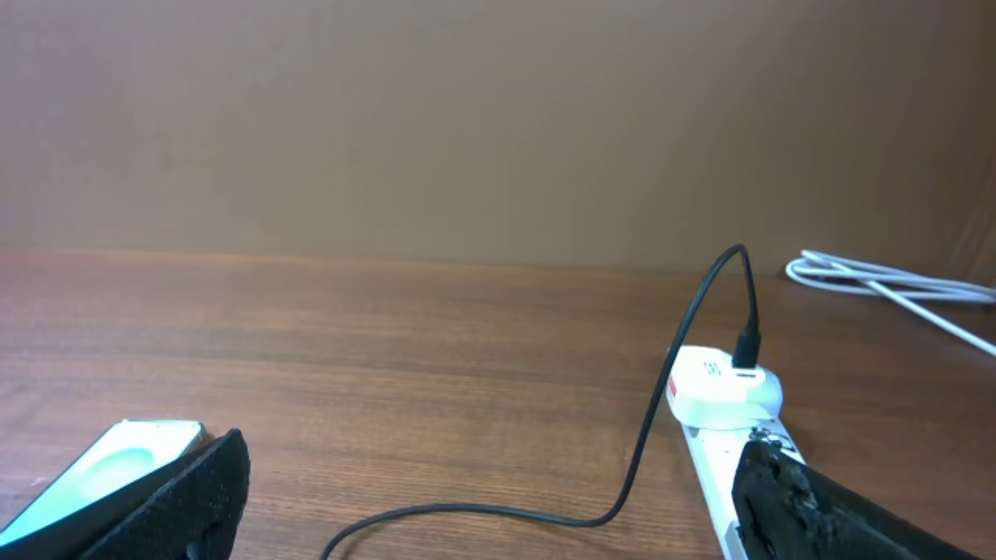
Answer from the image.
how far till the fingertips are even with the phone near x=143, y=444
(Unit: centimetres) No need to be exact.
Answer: 19 cm.
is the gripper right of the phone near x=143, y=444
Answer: Yes.
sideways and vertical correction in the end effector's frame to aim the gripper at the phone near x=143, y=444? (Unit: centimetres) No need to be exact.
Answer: Left: 24 cm, then down: 17 cm.
